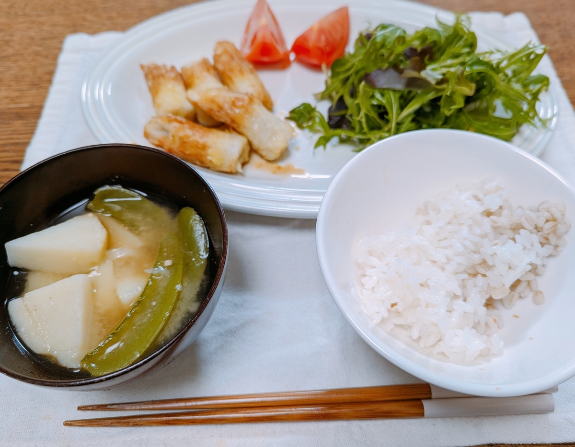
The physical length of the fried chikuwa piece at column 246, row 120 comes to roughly 6.1 cm.
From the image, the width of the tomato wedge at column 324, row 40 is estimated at 2.8 cm.
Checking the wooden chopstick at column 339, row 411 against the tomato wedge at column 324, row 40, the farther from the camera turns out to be the tomato wedge.
